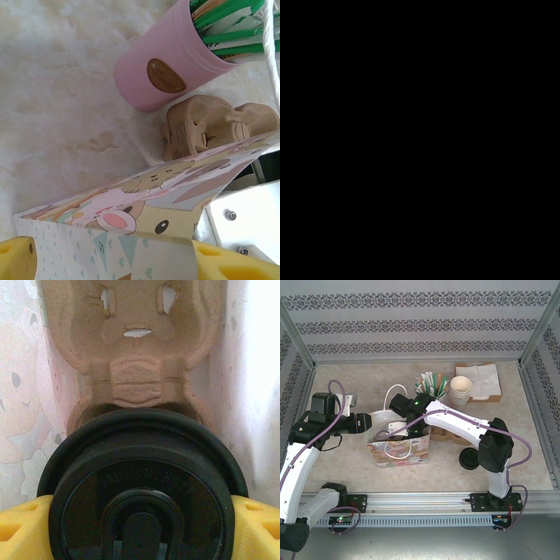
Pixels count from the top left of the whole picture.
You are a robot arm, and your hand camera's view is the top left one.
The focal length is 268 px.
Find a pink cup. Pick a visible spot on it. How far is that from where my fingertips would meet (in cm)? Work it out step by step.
Where the fingertips would meet: pixel (105, 250), depth ≈ 9.4 cm
Pink cup: pixel (162, 63), depth ≈ 32.0 cm
Forward = object depth - fingertip depth = 32.0 - 9.4 = 22.6 cm
Right of the fingertips ≈ 7.0 cm
Down from the fingertips ≈ -14.3 cm
Distance = √(forward² + right² + down²) = √(22.6² + 7.0² + (-14.3)²) = 27.6 cm
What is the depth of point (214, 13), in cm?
24.2
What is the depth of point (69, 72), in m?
0.373
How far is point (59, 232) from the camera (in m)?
0.156
